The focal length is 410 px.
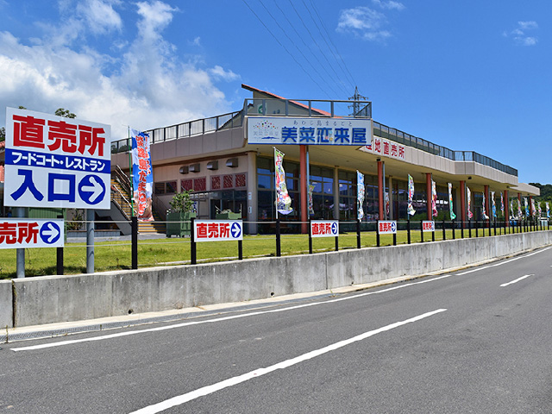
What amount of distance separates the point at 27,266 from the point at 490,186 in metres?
61.5

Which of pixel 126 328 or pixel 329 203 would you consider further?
pixel 329 203

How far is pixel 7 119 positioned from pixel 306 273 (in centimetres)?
761

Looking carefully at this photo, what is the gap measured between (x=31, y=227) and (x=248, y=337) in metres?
4.20

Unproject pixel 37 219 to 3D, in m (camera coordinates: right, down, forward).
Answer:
(-4.17, 0.22, 7.21)

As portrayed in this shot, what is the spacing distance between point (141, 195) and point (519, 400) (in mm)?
17843

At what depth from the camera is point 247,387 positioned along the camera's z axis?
4.27 m

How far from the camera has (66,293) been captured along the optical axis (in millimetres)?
7141

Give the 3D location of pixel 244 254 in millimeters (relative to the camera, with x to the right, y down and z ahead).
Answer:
(-955, 1452, 12492)

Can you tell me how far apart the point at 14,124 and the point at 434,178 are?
46.7 meters

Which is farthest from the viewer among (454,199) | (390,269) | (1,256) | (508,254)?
(454,199)

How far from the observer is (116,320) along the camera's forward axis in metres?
7.29

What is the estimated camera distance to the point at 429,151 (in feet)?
131

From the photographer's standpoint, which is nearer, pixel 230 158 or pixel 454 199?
pixel 230 158

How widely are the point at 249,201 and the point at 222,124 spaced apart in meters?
5.71

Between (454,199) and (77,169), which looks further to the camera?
(454,199)

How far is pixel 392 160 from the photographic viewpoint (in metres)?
34.3

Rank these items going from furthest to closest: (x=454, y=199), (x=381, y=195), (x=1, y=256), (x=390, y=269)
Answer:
(x=454, y=199) > (x=381, y=195) > (x=390, y=269) > (x=1, y=256)

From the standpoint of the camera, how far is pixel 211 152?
94.6 ft

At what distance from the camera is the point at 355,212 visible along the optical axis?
128 feet

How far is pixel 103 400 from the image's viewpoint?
13.0 feet

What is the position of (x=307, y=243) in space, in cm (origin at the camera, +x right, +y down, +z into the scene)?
(130, 151, 1700)

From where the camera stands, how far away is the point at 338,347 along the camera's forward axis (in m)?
5.77
